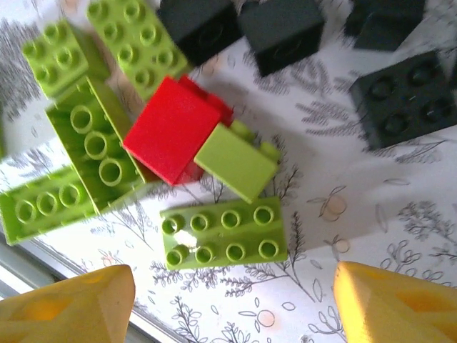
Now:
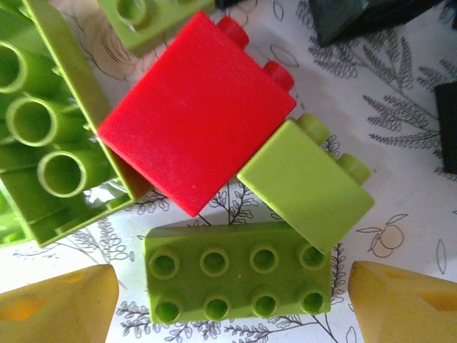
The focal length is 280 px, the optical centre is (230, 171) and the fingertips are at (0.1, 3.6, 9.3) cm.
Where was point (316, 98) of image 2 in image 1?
[263, 110]
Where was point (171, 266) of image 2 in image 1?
[173, 227]
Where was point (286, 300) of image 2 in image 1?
[250, 249]
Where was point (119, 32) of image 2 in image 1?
[138, 91]
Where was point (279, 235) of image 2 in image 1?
[240, 203]
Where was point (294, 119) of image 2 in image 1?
[228, 124]
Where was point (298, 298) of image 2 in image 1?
[258, 247]
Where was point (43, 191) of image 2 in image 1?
[102, 184]
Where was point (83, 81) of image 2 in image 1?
[119, 120]
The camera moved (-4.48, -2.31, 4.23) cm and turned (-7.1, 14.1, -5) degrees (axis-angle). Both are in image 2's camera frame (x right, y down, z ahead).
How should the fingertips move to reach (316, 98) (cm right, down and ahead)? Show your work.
Match in image 1: (263, 110)
Lens distortion: small
Corrected for the turn = (263, 110) rotated by (7.1, -14.1, 5) degrees = (201, 73)
Disparity in x = 201 − 316 = -115 px
Pixels from centre = 201 − 230 = -29 px
Depth = (focal length × move right − pixels from centre × move ahead) ÷ disparity = (280 × (-4.48) − (-29) × 4.23) ÷ (-115) = (-1254.4 − (-122.67)) ÷ (-115) = -1131.73 ÷ (-115) = 9.8 cm
Right of the camera = (x − centre x) × depth ÷ focal length = (316 − 230) × 9.8 ÷ 280 = 3.0 cm
Down from the camera = (y − centre y) × depth ÷ focal length = (98 − 171) × 9.8 ÷ 280 = -2.6 cm
Offset = (right, down, depth) − fingertips = (3.0, -2.6, 9.8) − (0.1, 3.6, 9.3) = (2.9, -6.2, 0.5) cm
Would closing now pinch that exact spot? no
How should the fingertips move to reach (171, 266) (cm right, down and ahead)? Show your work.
Match in image 1: (173, 227)
Lens distortion: small
Corrected for the turn = (173, 227) rotated by (7.1, -14.1, 5) degrees = (94, 186)
Disparity in y = 186 − 266 = -80 px
Pixels from centre = 186 − 171 = 15 px
Depth = (focal length × move down − pixels from centre × move ahead) ÷ disparity = (280 × (-2.31) − 15 × 4.23) ÷ (-80) = (-646.8 − 63.45) ÷ (-80) = -710.25 ÷ (-80) = 8.9 cm
Right of the camera = (x − centre x) × depth ÷ focal length = (171 − 230) × 8.9 ÷ 280 = -1.9 cm
Down from the camera = (y − centre y) × depth ÷ focal length = (266 − 171) × 8.9 ÷ 280 = 3.0 cm
Offset = (right, down, depth) − fingertips = (-1.9, 3.0, 8.9) − (0.1, 3.6, 9.3) = (-2.0, -0.6, -0.4) cm
Would closing now pinch that exact spot? maybe
